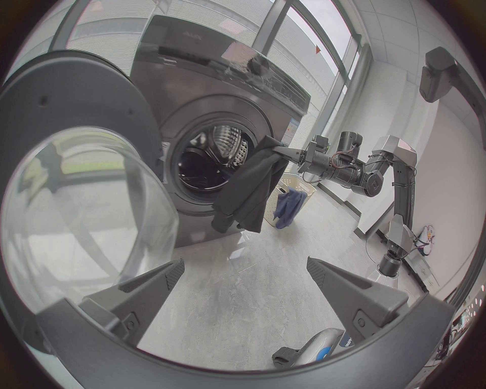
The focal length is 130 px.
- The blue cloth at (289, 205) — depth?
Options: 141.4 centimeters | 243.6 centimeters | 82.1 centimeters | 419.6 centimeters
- 82.1 centimeters
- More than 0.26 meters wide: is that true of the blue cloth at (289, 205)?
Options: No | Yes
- No
